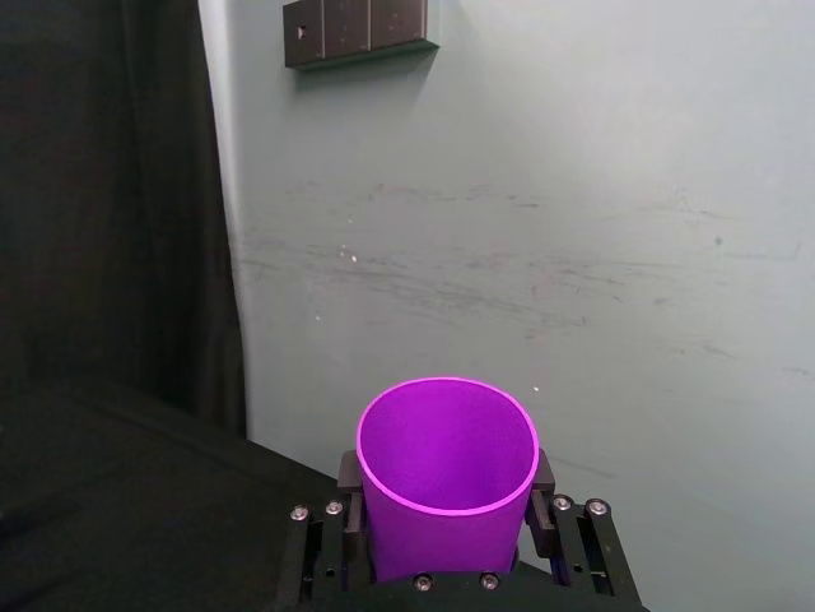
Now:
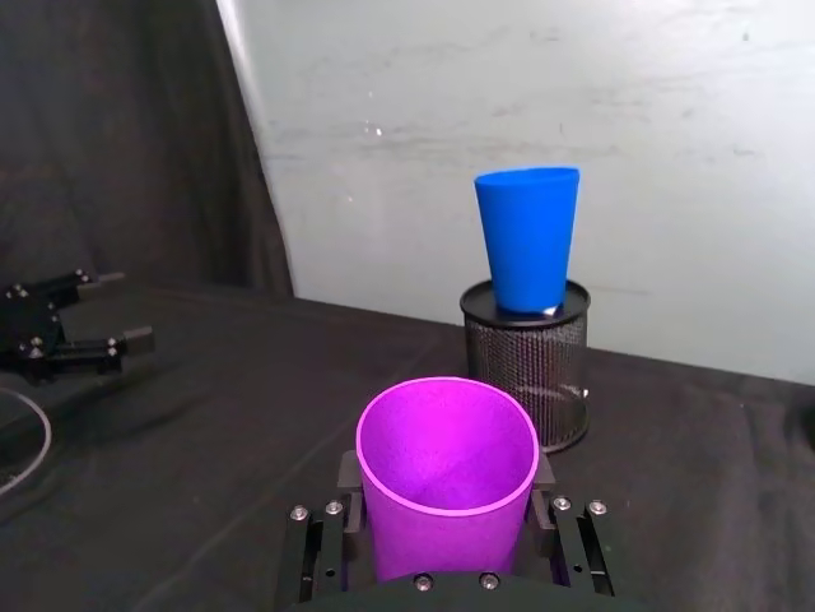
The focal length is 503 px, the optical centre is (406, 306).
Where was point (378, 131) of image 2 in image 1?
[354, 258]
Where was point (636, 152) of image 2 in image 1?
[607, 329]
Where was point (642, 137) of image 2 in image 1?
[614, 315]
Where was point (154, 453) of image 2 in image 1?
out of view
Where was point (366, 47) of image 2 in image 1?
[352, 178]
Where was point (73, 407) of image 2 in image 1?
out of view
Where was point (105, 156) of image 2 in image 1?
[64, 246]
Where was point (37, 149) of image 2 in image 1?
out of view
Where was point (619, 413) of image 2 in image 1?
out of view
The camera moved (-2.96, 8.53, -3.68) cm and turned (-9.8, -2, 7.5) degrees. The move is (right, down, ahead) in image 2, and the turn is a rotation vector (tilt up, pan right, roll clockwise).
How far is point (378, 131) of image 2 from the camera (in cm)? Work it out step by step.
Same point in image 1: (354, 258)
Lens distortion: small
Corrected for the turn = (354, 258) rotated by (9.8, 2, -7.5) degrees = (359, 176)
Shift in y = 176 − 131 = 45 px
Pixels from centre = 176 − 306 = -130 px
Depth = (focal length × move down − pixels from centre × move ahead) ÷ shift = (503 × 8.53 − (-130) × (-3.68)) ÷ 45 = (4290.59 − 478.4) ÷ 45 = 3812.19 ÷ 45 = 84.7 cm
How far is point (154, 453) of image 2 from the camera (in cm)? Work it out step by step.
Same point in image 1: out of view, so can't triangulate
Estimated depth ≈ 38.2 cm
